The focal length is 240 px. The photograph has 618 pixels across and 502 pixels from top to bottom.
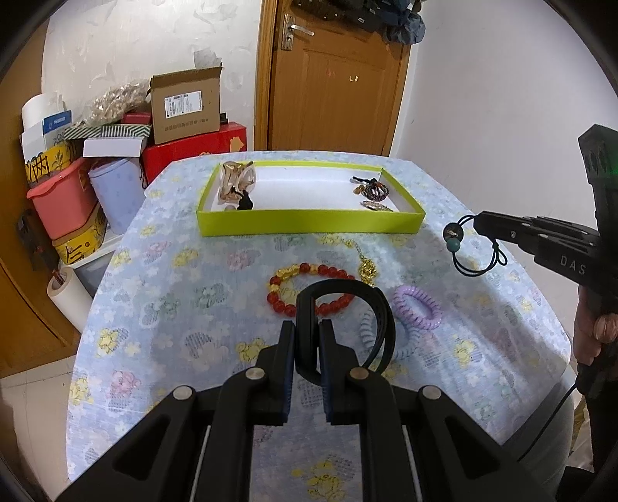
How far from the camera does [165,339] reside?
0.16 metres

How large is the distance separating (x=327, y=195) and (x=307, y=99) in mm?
864

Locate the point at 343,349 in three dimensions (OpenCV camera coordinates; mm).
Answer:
(16, 35, 94)

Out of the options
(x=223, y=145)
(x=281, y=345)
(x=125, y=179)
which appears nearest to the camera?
(x=281, y=345)

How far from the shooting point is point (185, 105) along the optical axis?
58.7cm

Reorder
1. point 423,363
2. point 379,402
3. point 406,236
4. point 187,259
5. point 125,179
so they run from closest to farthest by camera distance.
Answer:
point 379,402 → point 423,363 → point 187,259 → point 406,236 → point 125,179

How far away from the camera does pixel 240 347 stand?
16.5 centimetres

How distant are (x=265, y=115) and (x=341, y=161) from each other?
65.3 centimetres

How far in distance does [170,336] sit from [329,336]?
0.13m

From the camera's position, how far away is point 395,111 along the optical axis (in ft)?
3.85

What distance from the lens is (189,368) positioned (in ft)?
0.48

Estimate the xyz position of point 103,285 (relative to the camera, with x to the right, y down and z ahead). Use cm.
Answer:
(-21.4, 2.2, 18.4)

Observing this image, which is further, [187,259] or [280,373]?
[187,259]

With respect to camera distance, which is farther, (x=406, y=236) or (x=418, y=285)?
(x=406, y=236)

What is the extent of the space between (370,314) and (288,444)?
12.0 cm

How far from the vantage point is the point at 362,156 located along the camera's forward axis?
0.51 meters

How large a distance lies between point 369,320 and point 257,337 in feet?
0.29

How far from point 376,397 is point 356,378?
1.1 centimetres

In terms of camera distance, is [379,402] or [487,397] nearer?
[379,402]

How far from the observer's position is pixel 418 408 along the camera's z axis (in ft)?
0.20

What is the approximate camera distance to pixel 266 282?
212 mm

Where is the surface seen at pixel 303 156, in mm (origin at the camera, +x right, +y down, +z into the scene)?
(-4, -228, 464)

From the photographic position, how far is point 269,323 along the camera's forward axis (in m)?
0.18
